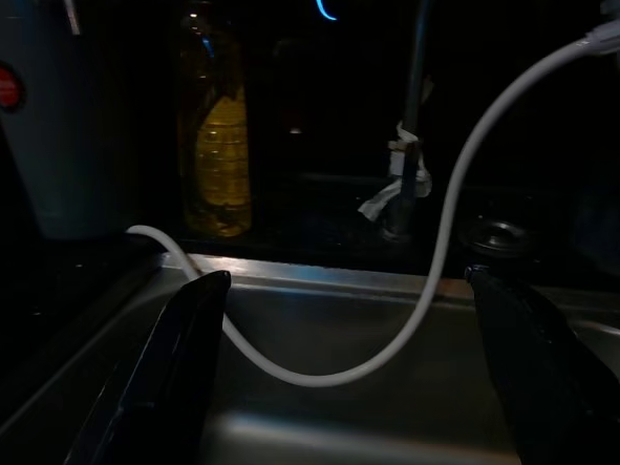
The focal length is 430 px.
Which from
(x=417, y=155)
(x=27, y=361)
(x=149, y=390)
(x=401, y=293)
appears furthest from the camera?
(x=401, y=293)

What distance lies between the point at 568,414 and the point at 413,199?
0.341 m

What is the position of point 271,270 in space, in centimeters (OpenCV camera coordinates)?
(-4.1, 3.9, 45.0)

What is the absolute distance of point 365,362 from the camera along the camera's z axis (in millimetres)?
428

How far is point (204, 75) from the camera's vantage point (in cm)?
41.3

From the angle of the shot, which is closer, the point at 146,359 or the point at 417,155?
the point at 146,359

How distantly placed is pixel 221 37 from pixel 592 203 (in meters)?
0.402

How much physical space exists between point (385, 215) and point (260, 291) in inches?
6.04

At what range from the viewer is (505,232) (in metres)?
0.456

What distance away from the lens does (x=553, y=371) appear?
72 mm

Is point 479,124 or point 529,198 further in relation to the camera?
point 529,198

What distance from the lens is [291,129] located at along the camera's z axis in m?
0.480

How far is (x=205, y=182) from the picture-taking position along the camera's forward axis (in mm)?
471

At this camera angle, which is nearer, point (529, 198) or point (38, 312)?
point (38, 312)

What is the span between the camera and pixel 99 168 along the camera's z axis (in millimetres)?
428

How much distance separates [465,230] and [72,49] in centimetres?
42.2

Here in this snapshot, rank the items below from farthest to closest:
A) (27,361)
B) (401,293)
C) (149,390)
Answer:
(401,293), (27,361), (149,390)

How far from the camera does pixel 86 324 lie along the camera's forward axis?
0.363 metres

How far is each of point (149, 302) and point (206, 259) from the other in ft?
0.239

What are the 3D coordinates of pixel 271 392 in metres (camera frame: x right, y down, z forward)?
(-0.044, 0.178, 0.484)

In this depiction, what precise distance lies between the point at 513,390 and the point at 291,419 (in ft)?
1.463

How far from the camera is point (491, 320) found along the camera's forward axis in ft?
0.314

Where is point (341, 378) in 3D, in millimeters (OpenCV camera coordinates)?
(31, 143, 425)
